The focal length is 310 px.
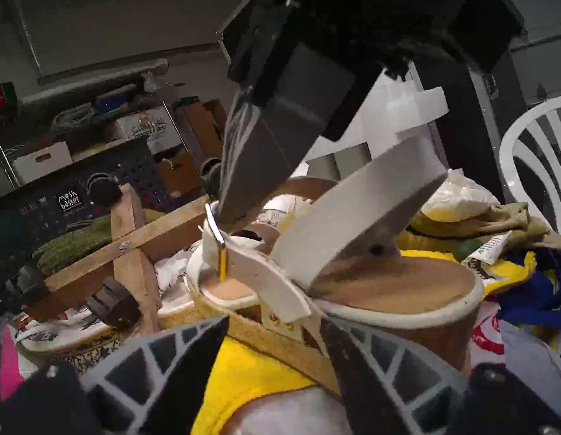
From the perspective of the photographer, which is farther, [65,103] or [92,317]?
[65,103]

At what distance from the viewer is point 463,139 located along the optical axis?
1013 mm

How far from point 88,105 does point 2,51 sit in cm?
88.9

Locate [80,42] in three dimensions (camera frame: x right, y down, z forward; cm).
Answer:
(-159.6, -142.7, 218.8)

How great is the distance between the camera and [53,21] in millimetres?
2028

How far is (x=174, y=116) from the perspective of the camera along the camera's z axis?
104.59 inches

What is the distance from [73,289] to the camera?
1.204 ft

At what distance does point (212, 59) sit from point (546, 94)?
313.6 cm

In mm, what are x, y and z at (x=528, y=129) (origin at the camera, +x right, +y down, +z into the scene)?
(766, -278, 851)

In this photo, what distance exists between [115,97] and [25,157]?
787 mm

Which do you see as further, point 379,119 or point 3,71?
point 3,71

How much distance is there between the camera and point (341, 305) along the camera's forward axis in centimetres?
11.7

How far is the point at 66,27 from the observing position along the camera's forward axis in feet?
6.916

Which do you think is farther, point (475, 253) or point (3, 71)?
point (3, 71)

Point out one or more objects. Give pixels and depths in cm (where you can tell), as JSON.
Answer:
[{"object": "shoe", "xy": [396, 289]}, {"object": "metal buckle", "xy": [213, 228]}, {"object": "thin ankle strap", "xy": [252, 272], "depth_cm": 13.5}]

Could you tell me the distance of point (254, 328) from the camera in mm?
166

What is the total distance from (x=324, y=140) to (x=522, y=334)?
88.8cm

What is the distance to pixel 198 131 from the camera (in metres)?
2.799
